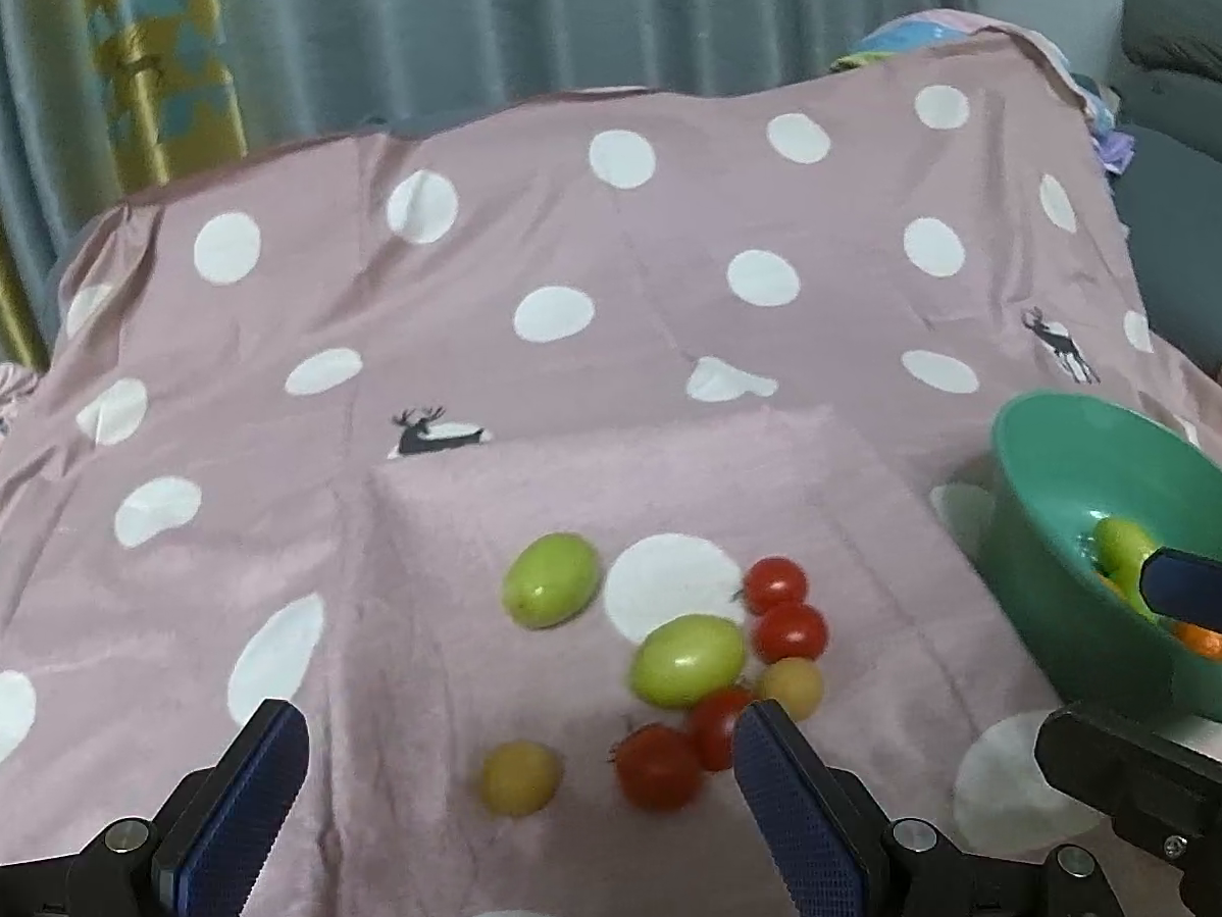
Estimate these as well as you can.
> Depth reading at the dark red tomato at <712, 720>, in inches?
8.4 in
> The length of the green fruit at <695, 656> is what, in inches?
1.9 in
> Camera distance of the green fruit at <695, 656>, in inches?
9.0 in
